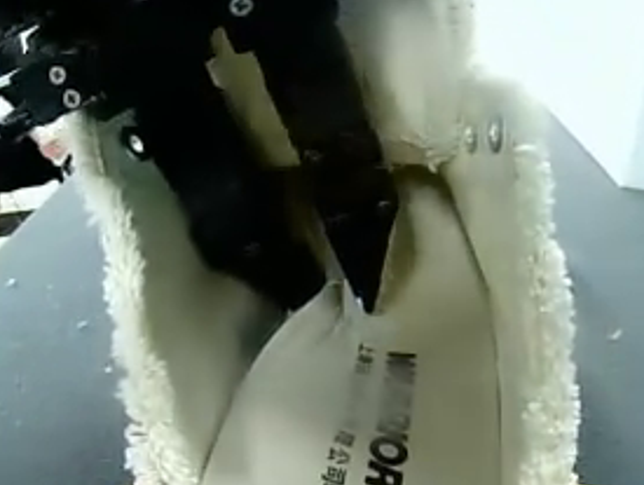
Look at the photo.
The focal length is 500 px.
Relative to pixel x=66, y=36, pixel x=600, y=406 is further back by 49 mm.
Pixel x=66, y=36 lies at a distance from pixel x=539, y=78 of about 498 mm.
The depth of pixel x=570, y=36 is 377 mm.
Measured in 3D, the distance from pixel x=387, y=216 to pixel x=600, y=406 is 98 mm.
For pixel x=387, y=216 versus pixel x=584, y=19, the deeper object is pixel x=584, y=19.
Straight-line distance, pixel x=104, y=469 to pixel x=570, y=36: 457 mm.
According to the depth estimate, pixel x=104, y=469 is 128 mm from the camera.
